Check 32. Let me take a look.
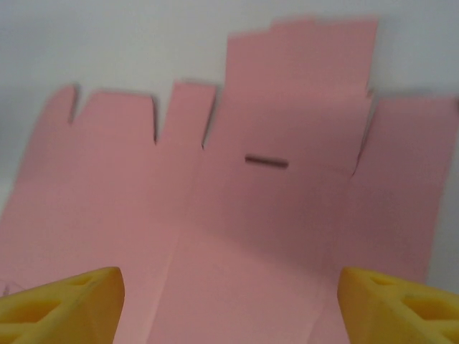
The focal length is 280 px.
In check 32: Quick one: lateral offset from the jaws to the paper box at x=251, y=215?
Right: 11 millimeters
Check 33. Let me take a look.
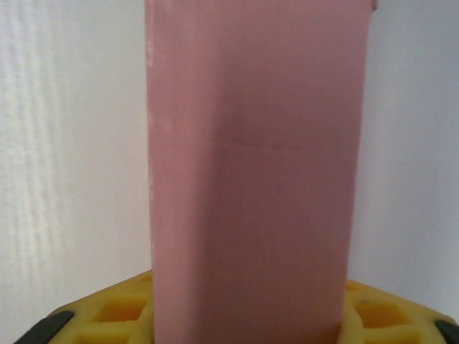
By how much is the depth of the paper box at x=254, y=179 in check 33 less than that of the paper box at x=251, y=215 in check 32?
119 millimeters
